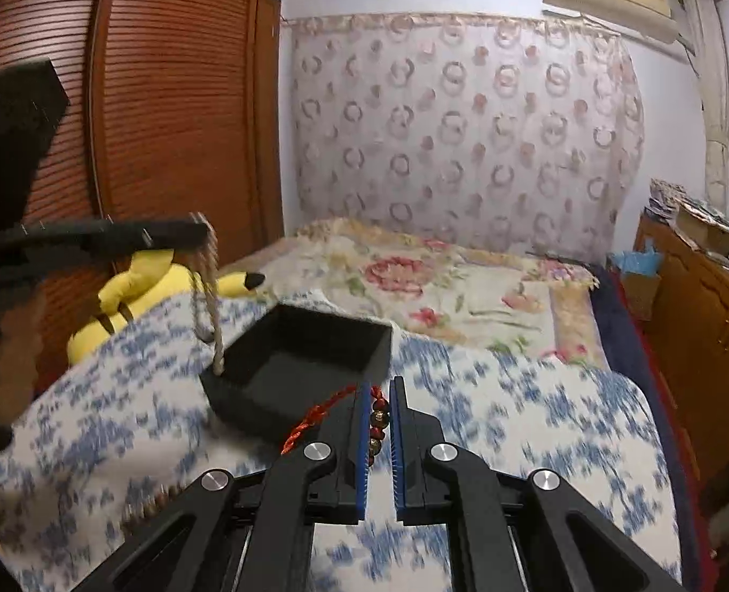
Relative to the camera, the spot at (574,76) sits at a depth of 1.31 m.
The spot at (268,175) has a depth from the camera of 1.41 m.
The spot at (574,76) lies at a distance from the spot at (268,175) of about 1.82 m.
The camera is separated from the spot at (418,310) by 0.96 m.
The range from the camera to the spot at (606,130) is 1.36 m.
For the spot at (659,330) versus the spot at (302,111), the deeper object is the spot at (302,111).
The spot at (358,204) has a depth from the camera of 2.21 m.
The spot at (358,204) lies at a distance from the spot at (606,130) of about 1.72 m.
